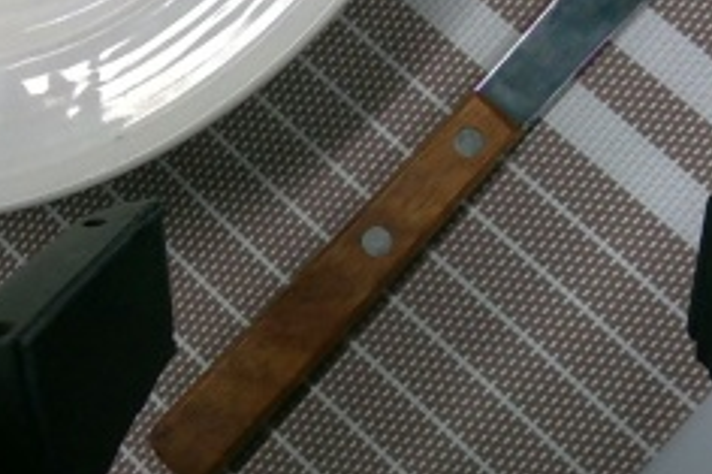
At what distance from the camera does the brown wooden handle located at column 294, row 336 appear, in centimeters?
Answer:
The camera is 13.2 cm from the brown wooden handle located at column 294, row 336.
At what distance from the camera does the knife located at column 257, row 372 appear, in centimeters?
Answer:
The camera is 13.2 cm from the knife located at column 257, row 372.
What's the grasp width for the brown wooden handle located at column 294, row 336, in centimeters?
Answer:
I'd estimate 1.5 cm.
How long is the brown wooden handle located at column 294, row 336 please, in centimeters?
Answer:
9.9 cm or so.
